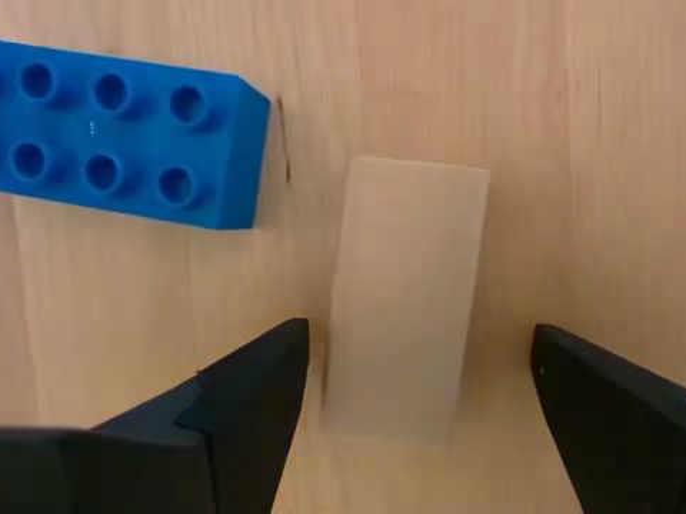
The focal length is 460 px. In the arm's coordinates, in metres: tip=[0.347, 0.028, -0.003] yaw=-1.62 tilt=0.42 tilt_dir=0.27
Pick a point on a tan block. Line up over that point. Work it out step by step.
Tan block: at (405, 291)
Going straight down, the gripper lands at: (422, 342)
Gap right in the image ≈ -0.003 m
Gap up in the image ≈ 0.012 m
Image right, in the arm's axes = (cos(yaw), sin(yaw)) = (cos(-1.62), sin(-1.62)) = (-0.049, -0.999)
Image up, in the arm's axes = (-sin(yaw), cos(yaw)) = (0.999, -0.049)
Move = gap right × image right + gap up × image up = -0.003 × (-0.049, -0.999) + 0.012 × (0.999, -0.049) = (0.012, 0.002) m
Target = tip + move = (0.347, 0.028) + (0.012, 0.002) = (0.359, 0.030) m
Length of the move = √(0.012² + 0.002²) = 0.012 m
Lined up already (within 0.02 m)? 0.012 < 0.02, so yes
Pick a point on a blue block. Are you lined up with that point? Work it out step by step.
Blue block: at (99, 129)
Going straight down, the gripper lands at: (422, 342)
Gap right in the image ≈ -0.063 m
Gap up in the image ≈ 0.046 m
Image right, in the arm's axes = (cos(yaw), sin(yaw)) = (cos(-1.62), sin(-1.62)) = (-0.049, -0.999)
Image up, in the arm's axes = (-sin(yaw), cos(yaw)) = (0.999, -0.049)
Move = gap right × image right + gap up × image up = -0.063 × (-0.049, -0.999) + 0.046 × (0.999, -0.049) = (0.049, 0.061) m
Target = tip + move = (0.347, 0.028) + (0.049, 0.061) = (0.396, 0.089) m
Length of the move = √(0.049² + 0.061²) = 0.078 m
Lined up (within 0.02 m)? 0.078 ≥ 0.02, so no
